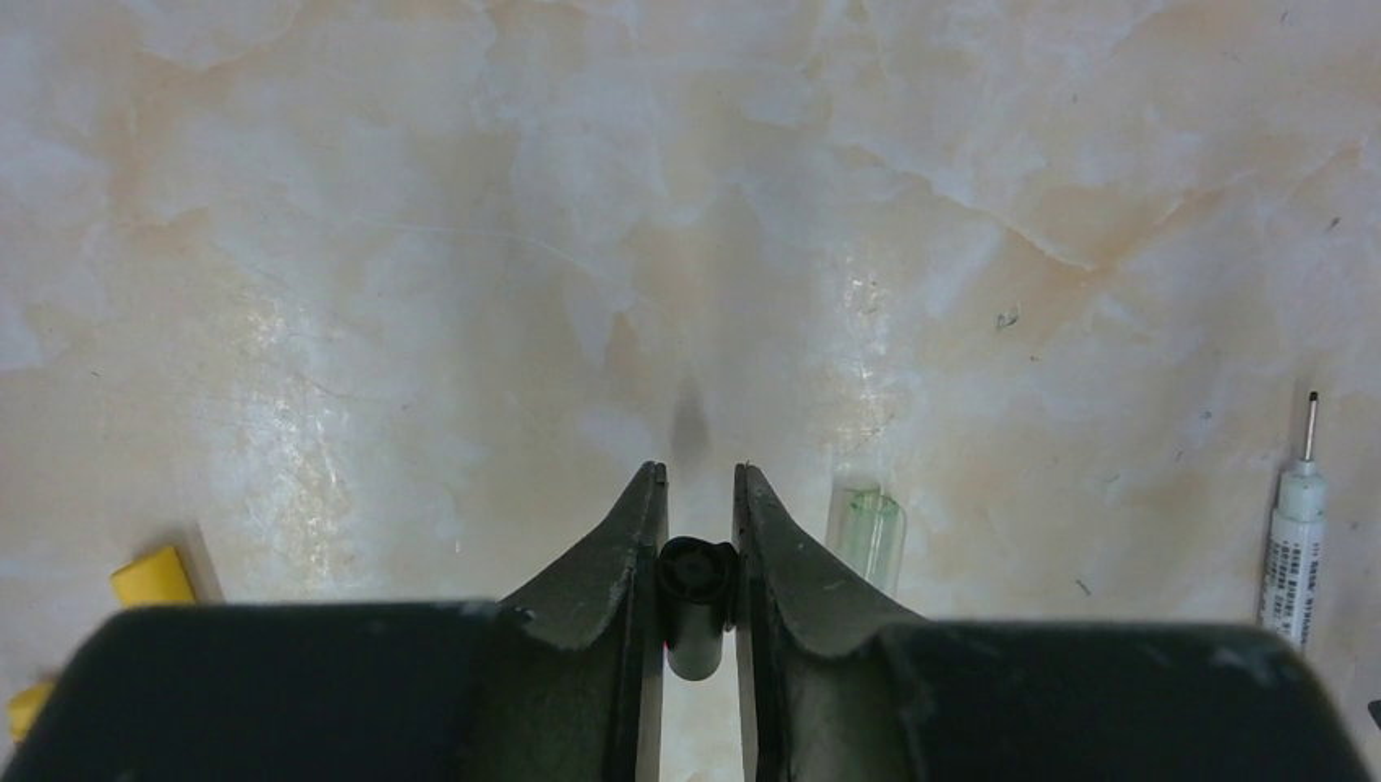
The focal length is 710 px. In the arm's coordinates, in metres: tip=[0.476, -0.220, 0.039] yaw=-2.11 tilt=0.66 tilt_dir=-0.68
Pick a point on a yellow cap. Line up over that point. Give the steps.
Yellow cap: at (150, 582)
Going straight down, the gripper lands at: (702, 482)
Gap right in the image ≈ -0.120 m
Gap up in the image ≈ -0.023 m
Image right, in the arm's axes = (cos(yaw), sin(yaw)) = (cos(-2.11), sin(-2.11)) = (-0.513, -0.858)
Image up, in the arm's axes = (-sin(yaw), cos(yaw)) = (0.858, -0.513)
Move = gap right · image right + gap up · image up = -0.120 · (-0.513, -0.858) + (-0.023) · (0.858, -0.513) = (0.042, 0.115) m
Target = tip + move = (0.476, -0.220) + (0.042, 0.115) = (0.518, -0.105) m
Distance to move = √(0.042² + 0.115²) = 0.122 m
Lined up before moving (within 0.02 m)? 0.122 ≥ 0.02, so no
